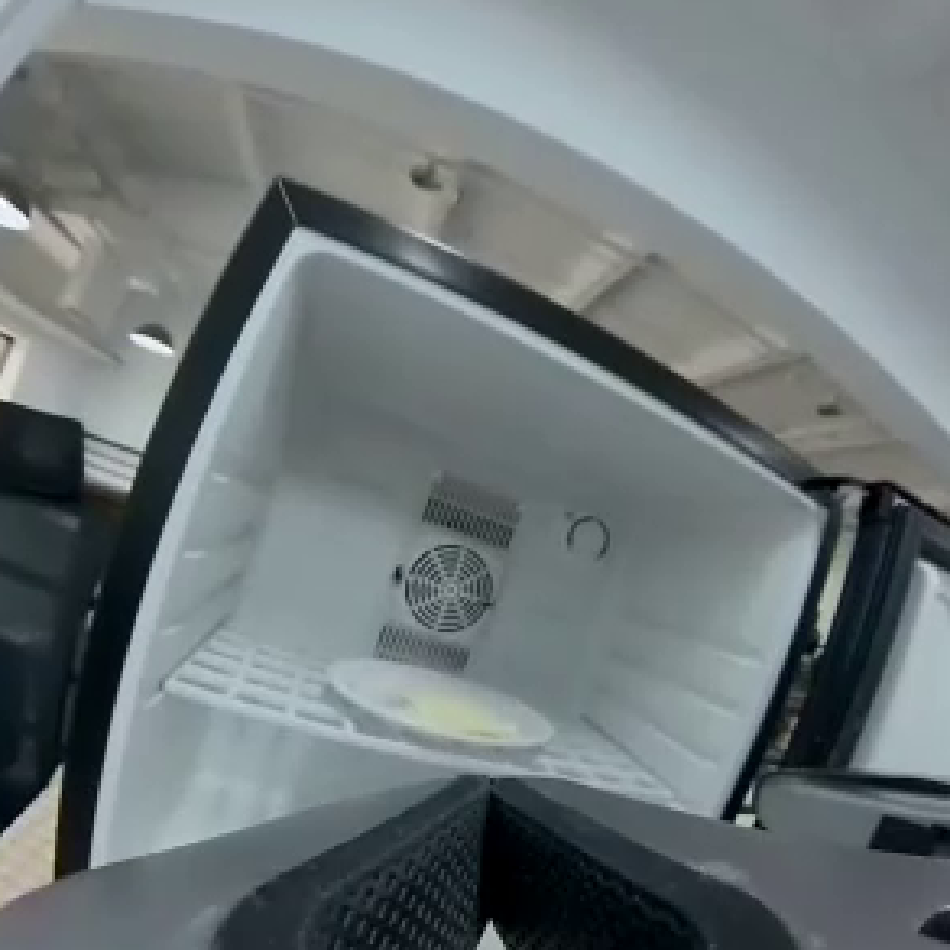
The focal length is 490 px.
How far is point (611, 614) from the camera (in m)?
0.488
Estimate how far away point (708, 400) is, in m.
0.266
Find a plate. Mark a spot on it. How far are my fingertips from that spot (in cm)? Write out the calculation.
Where the fingertips would meet: pixel (509, 769), depth ≈ 11.0 cm
Plate: pixel (458, 718), depth ≈ 32.7 cm
Ahead = object depth - fingertip depth = 32.7 - 11.0 = 21.7 cm
Right of the fingertips ≈ -1.9 cm
Down from the fingertips ≈ 6.7 cm
Straight-line distance = √(ahead² + right² + down²) = √(21.7² + (-1.9)² + 6.7²) = 22.8 cm
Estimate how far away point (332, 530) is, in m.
0.414
